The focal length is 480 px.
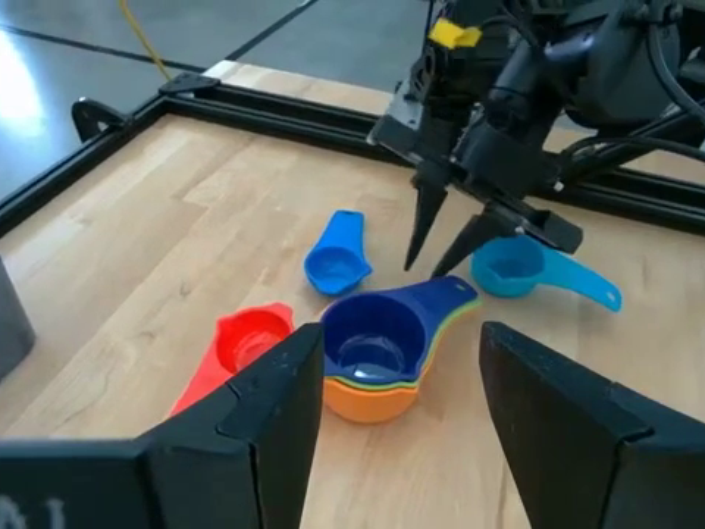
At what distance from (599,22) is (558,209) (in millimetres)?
269

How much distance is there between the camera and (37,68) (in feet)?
9.051

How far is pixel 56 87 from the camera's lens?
2.609 meters

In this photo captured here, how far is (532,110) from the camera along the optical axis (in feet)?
1.065

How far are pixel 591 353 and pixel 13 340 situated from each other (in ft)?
1.495

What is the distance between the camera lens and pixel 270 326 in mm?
368

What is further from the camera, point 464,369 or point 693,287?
point 693,287

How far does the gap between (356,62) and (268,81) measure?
2.448 metres

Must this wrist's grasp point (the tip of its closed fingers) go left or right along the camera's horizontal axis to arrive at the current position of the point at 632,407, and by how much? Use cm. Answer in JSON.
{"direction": "right", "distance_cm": 2.8}

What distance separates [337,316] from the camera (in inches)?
13.54

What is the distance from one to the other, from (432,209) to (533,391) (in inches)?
11.88

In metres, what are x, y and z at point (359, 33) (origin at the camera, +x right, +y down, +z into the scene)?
(0.045, -1.605, 3.304)

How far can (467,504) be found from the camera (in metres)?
0.305

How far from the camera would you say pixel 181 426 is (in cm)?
6.3

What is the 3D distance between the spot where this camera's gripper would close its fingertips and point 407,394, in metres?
0.216

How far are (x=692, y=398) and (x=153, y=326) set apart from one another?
43.8 cm

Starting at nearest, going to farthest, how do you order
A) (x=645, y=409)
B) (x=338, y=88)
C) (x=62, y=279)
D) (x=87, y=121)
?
1. (x=645, y=409)
2. (x=62, y=279)
3. (x=87, y=121)
4. (x=338, y=88)

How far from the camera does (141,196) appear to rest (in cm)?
52.0

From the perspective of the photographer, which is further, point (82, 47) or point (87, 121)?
point (82, 47)

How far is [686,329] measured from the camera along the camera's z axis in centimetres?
41.6

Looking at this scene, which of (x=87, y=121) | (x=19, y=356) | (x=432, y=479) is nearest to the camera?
(x=432, y=479)

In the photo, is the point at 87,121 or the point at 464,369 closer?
the point at 464,369

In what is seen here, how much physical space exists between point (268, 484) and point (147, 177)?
0.543m

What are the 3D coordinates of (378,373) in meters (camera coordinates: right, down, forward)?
(0.019, 0.079, 0.344)

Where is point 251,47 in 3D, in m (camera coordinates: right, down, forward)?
(-0.640, -1.377, 3.032)

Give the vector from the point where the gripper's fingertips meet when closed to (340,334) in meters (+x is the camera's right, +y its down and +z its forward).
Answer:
(-0.021, 0.031, 0.241)

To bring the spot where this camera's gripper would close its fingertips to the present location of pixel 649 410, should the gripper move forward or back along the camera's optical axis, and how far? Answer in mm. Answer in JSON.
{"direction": "back", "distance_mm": 44}
